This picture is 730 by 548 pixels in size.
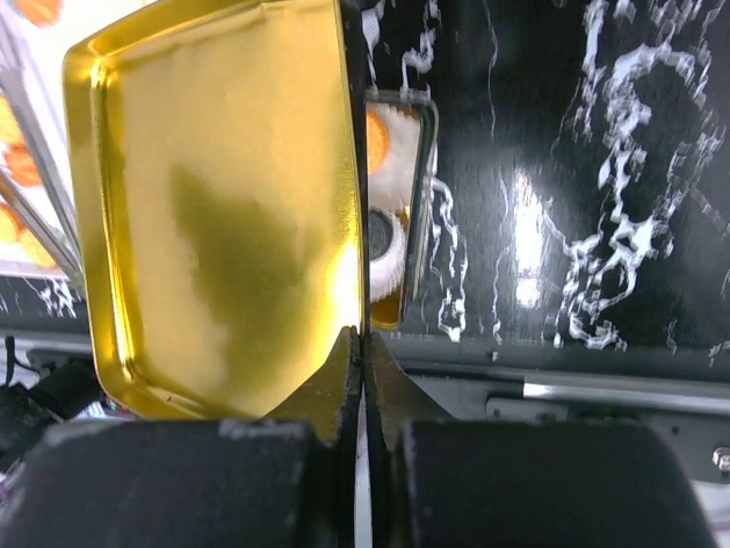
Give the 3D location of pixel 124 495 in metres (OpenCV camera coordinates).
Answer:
(-0.016, 0.015, 0.030)

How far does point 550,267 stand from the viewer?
348 mm

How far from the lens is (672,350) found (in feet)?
1.133

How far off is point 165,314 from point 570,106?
0.278 m

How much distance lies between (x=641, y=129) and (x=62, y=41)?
465 mm

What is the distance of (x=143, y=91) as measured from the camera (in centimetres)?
20.1

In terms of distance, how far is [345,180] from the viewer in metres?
0.151

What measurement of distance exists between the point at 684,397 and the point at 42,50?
61.6 cm

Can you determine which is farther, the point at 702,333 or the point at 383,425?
the point at 702,333

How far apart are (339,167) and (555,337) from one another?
0.288m

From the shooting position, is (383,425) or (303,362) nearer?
(383,425)

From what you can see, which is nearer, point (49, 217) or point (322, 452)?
point (322, 452)

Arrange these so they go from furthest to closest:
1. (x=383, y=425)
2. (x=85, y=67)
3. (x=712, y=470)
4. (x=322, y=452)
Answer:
(x=712, y=470) > (x=85, y=67) > (x=383, y=425) > (x=322, y=452)

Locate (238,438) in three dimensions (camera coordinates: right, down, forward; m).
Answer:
(-0.009, 0.012, 0.033)

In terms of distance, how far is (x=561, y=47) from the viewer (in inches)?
11.33

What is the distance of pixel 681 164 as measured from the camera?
0.961 ft

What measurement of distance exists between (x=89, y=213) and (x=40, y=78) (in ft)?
0.949

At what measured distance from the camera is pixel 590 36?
0.281 m

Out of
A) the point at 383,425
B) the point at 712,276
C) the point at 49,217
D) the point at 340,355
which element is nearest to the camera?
the point at 383,425

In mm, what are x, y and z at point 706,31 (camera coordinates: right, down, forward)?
(198, -141, 263)

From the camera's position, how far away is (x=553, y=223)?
0.335 metres

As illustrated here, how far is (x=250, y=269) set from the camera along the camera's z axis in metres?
0.184

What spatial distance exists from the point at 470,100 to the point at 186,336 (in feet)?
0.793
